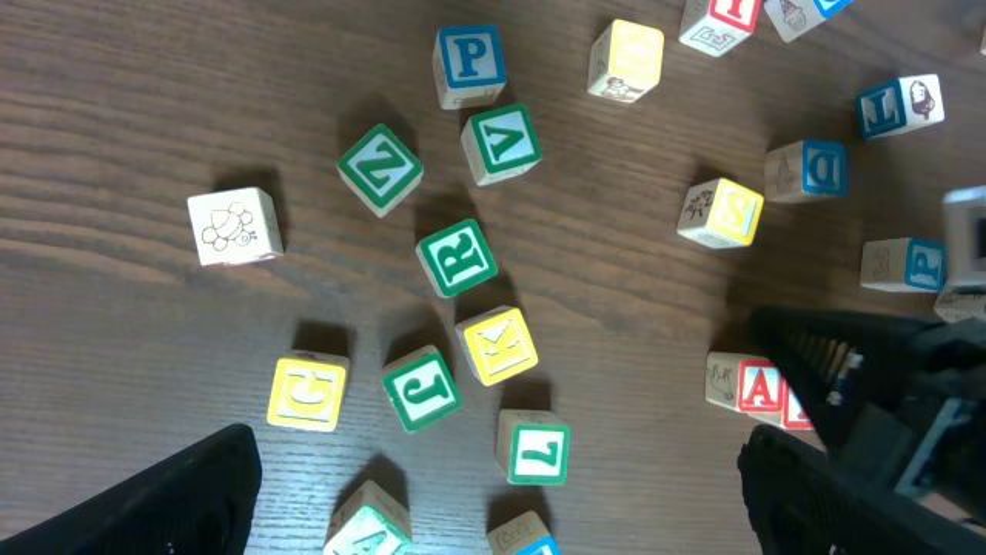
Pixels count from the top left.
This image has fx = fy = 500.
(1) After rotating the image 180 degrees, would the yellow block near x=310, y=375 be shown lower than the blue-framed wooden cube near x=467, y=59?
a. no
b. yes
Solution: a
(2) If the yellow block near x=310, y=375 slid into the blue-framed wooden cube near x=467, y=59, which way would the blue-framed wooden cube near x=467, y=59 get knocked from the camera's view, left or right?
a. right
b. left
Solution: a
